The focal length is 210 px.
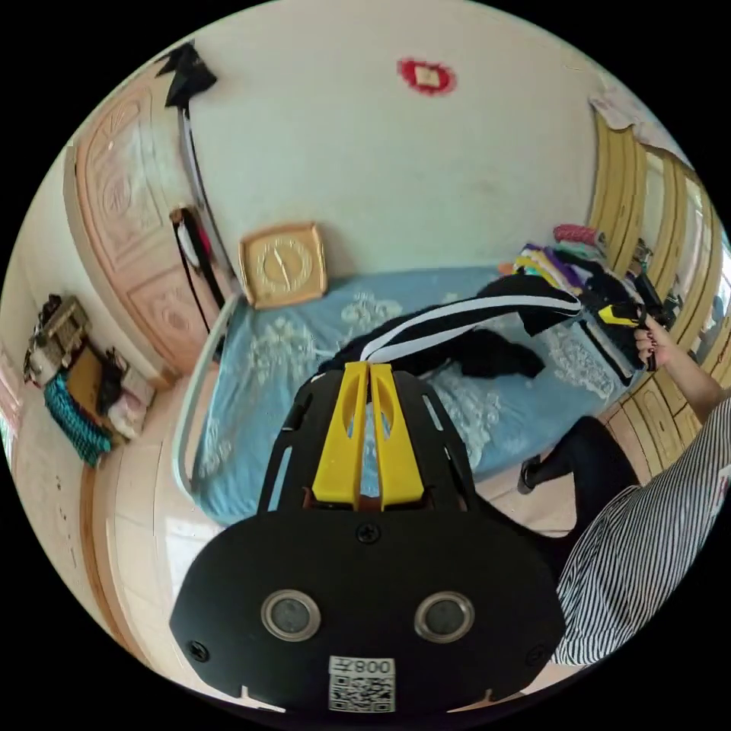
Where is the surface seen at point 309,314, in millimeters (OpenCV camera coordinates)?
(-292, -279, 1015)

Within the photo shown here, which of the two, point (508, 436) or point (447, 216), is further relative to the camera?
point (447, 216)

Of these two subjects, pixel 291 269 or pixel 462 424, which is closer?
pixel 462 424

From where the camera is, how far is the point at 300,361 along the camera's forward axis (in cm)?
82.7

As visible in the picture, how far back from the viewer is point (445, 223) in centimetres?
101.1

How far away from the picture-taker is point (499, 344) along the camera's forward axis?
81.3 centimetres

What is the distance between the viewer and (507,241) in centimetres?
112.6

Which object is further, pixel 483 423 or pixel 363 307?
pixel 363 307

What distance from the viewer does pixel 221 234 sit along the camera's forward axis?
0.80 metres

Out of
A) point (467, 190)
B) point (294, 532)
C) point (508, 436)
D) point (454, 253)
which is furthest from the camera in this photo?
point (454, 253)

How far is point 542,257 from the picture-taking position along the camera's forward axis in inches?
35.89

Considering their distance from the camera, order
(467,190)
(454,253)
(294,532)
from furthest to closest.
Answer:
(454,253)
(467,190)
(294,532)

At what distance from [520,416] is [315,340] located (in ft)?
2.79

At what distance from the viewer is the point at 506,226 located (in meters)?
1.03

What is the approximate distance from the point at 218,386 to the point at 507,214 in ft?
5.98

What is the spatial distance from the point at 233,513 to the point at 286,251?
112.4 centimetres

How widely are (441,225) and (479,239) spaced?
0.987 feet

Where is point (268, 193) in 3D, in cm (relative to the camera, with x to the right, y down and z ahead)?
(-46.6, -82.4, 72.7)

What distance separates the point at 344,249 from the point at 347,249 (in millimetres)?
17

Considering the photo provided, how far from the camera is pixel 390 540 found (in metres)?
0.05

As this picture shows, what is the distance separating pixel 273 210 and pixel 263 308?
517 millimetres

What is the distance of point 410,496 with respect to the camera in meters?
0.06

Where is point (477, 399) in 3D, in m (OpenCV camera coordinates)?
(0.372, 0.094, 0.676)
